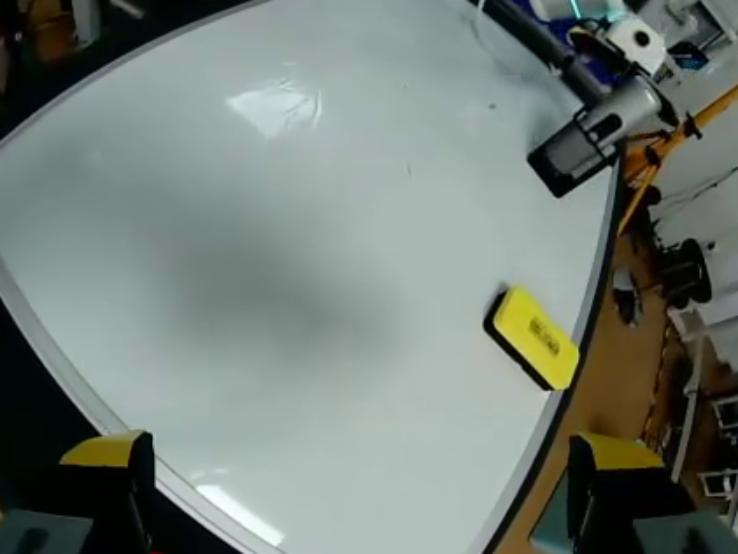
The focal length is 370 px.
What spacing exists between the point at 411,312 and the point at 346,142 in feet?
0.566

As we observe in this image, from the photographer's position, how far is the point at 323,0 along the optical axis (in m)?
0.423

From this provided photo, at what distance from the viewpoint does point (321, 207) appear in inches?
12.05

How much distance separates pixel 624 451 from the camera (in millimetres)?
69

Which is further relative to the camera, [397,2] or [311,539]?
[397,2]

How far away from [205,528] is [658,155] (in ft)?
7.028

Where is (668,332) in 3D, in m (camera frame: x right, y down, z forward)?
(2.064, 0.372, 1.903)

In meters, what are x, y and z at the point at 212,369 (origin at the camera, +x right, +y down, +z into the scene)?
(-0.107, 0.063, 0.232)

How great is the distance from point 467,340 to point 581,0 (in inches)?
21.92

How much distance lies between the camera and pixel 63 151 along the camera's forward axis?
231mm

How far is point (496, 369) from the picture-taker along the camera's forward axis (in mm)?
318

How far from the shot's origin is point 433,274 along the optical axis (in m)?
0.326

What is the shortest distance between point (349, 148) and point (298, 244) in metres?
0.117

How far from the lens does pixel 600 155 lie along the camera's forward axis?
368 millimetres

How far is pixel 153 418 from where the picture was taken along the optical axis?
0.205 metres

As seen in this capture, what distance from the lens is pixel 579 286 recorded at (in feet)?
1.329

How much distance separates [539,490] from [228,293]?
1.450 m

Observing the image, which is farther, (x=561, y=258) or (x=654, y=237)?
(x=654, y=237)

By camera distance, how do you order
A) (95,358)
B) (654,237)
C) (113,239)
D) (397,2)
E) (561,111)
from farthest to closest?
1. (654,237)
2. (561,111)
3. (397,2)
4. (113,239)
5. (95,358)

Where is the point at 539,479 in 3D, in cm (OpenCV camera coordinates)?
(67.0, 78.9, 118.0)

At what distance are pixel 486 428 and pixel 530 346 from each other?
8.4cm

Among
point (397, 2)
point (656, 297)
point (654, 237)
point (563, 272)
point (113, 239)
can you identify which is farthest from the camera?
point (654, 237)

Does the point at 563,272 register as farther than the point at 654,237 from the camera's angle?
No
